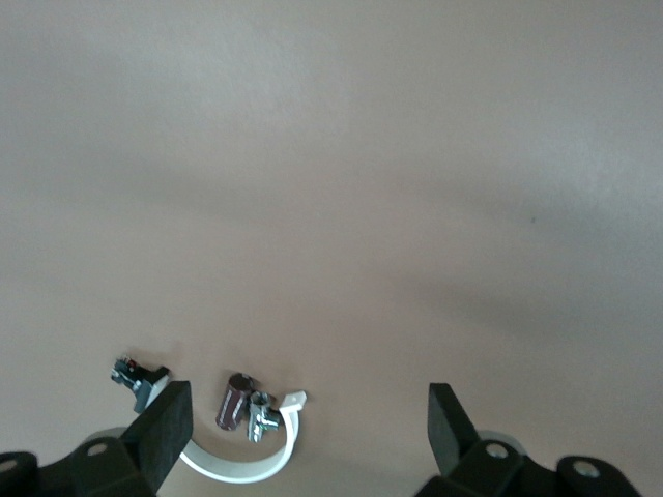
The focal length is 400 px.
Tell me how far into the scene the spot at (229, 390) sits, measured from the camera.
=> 44.8 centimetres
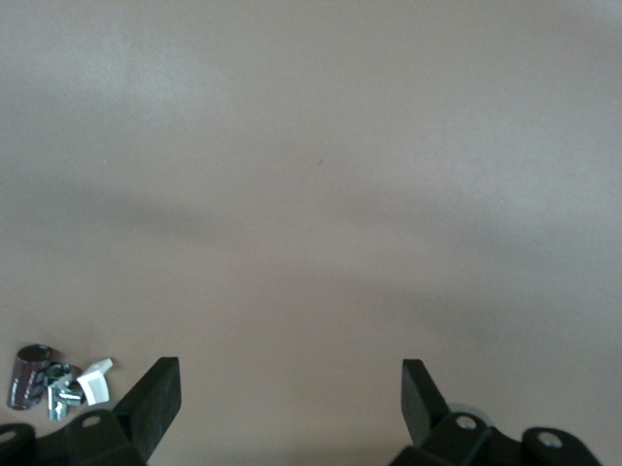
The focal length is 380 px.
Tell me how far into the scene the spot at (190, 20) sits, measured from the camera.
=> 33.0 centimetres
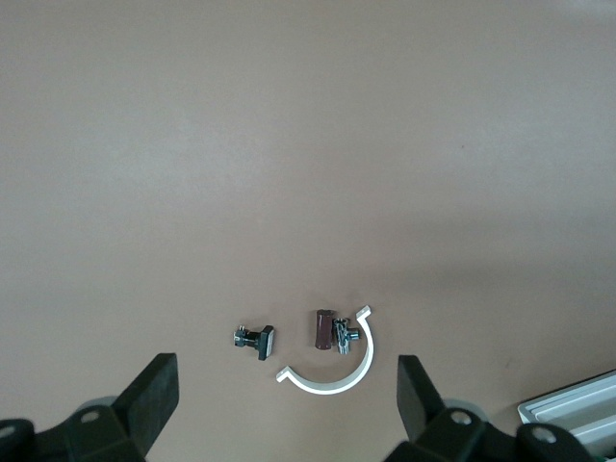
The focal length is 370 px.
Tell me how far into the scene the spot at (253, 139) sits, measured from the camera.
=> 60.1 centimetres
